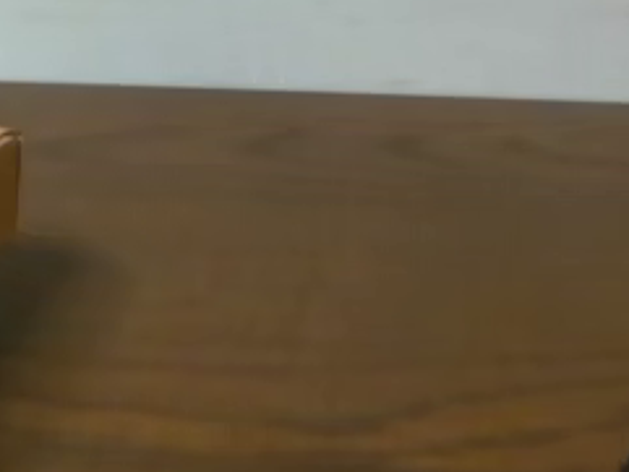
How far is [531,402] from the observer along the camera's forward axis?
36.3cm

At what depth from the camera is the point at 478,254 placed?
17.92 inches

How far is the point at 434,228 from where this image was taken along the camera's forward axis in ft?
1.549

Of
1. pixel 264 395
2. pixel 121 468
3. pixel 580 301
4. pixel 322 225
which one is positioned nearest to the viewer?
pixel 121 468

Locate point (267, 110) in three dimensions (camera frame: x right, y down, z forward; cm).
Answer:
(-3.4, -8.7, 58.7)

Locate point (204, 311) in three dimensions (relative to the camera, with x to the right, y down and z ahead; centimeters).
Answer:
(-5.2, 3.5, 39.5)

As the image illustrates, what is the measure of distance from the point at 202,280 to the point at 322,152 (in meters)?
0.156

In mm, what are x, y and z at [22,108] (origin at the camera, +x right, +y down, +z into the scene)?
(-203, -89, 564)

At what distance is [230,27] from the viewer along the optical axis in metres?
0.589

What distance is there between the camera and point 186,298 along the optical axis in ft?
1.317

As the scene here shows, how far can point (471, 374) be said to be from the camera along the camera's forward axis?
37.5 centimetres

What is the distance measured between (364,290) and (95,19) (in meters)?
0.300

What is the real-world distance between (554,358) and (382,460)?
0.339ft

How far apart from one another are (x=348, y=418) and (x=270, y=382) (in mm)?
37

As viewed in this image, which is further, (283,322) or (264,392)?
(283,322)

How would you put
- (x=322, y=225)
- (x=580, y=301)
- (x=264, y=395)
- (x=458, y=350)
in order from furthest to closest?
(x=322, y=225) > (x=580, y=301) > (x=458, y=350) > (x=264, y=395)

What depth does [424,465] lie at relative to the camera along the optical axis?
1.083 ft

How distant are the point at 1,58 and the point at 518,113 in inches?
14.61

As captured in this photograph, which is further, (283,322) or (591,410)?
(283,322)

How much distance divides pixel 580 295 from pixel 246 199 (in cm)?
18.1

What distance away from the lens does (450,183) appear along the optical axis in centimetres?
51.6

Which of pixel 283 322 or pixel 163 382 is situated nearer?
pixel 163 382

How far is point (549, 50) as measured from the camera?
24.04 inches
